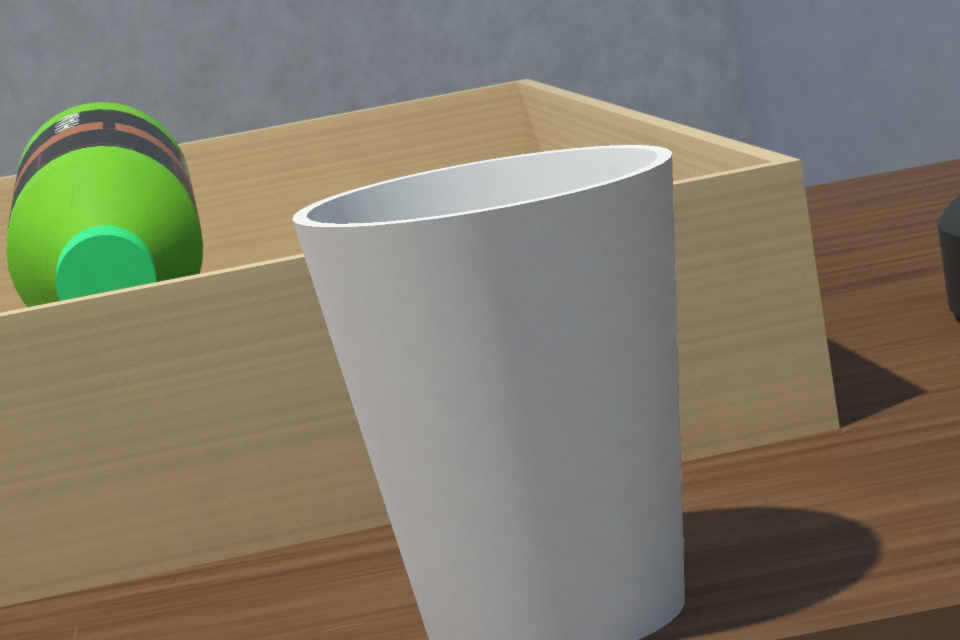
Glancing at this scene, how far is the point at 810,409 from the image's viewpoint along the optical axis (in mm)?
601

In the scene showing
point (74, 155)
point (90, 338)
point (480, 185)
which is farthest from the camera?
point (74, 155)

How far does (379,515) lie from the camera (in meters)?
0.586

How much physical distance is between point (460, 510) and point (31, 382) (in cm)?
15.8

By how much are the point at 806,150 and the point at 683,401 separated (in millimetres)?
3950

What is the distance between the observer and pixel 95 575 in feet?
1.891

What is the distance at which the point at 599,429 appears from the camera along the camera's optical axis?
0.450 m

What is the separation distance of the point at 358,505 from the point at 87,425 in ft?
0.243

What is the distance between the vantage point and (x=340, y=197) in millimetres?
493

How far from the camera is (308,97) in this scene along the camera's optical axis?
414.0 centimetres

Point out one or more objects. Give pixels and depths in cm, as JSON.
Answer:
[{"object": "bottle", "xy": [101, 207], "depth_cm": 68.6}]

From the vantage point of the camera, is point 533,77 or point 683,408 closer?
point 683,408

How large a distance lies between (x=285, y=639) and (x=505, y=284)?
11.8cm

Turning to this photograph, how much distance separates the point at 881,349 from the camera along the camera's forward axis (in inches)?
27.00

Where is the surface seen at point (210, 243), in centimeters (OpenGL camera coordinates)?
(-11.7, 3.3, -96.2)

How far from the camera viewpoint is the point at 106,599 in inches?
22.21

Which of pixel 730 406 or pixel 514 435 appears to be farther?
pixel 730 406

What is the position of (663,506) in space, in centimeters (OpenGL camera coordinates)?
(3.9, -3.9, -46.7)
